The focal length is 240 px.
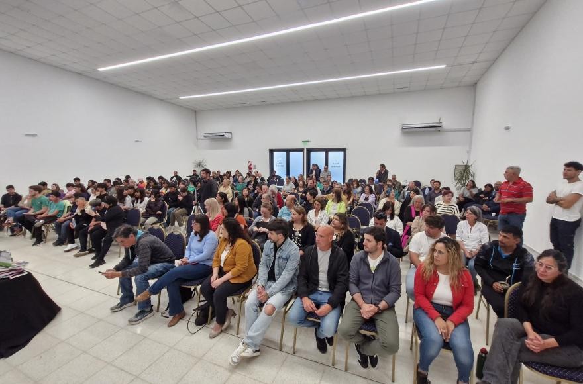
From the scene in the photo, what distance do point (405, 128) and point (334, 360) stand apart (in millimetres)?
9604

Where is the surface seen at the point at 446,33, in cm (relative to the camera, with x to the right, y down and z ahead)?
(342, -351, 530)

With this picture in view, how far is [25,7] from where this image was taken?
4.62m

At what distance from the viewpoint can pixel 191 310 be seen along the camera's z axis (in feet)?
9.96

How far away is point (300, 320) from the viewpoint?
7.34 feet

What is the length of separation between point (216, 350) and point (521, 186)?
191 inches

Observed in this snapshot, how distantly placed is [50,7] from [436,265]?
7680 mm

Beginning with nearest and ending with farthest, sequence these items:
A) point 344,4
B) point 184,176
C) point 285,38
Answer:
point 344,4
point 285,38
point 184,176

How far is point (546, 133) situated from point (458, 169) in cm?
563

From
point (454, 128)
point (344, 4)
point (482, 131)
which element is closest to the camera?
point (344, 4)

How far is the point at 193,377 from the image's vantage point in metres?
2.09

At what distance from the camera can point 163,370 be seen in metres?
2.17

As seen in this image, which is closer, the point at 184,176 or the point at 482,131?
the point at 482,131

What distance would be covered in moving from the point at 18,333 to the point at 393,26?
7.46m

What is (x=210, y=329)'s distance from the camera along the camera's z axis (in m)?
2.71

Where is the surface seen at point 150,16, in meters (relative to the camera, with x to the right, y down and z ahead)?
(-2.84, -3.53, 4.82)

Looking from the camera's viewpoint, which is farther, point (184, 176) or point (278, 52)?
point (184, 176)

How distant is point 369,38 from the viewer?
5508mm

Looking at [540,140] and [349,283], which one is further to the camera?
[540,140]

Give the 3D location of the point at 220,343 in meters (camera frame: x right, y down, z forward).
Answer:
(-0.73, 1.57, 2.49)

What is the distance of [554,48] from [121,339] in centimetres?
752

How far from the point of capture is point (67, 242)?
521 cm

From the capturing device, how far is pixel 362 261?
7.68ft
